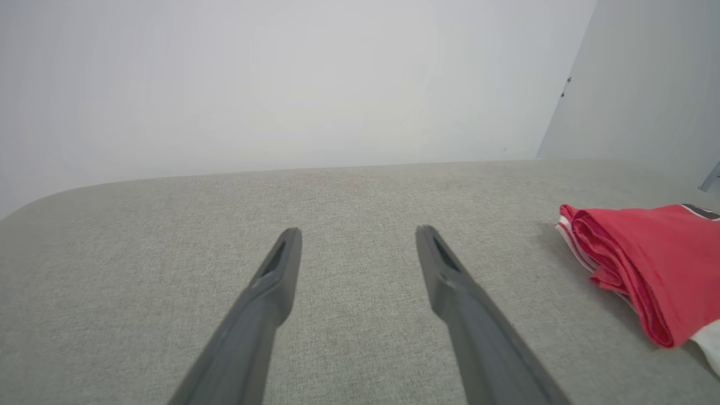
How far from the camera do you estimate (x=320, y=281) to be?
0.248 metres

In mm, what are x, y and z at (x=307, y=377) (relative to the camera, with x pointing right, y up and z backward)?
(-33, -112, -187)

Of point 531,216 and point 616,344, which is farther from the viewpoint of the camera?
point 531,216

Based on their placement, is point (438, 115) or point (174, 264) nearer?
point (174, 264)

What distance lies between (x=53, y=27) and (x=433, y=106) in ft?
2.192

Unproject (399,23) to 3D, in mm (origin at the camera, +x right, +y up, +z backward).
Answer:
(72, 330, -510)

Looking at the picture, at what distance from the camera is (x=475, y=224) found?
32.1 centimetres

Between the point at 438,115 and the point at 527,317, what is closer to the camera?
the point at 527,317

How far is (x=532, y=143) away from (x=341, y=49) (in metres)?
0.589

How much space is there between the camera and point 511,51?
60.5 cm

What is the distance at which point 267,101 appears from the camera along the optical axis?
21.20 inches

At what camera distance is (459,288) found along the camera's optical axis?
7.4cm

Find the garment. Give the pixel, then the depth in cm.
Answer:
(655, 263), 22.2 cm

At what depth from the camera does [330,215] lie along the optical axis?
0.328 m

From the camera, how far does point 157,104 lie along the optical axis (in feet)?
1.610

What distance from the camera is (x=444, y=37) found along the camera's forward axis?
1.803ft

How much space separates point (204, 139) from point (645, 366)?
0.661 meters

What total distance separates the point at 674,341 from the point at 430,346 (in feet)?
0.588
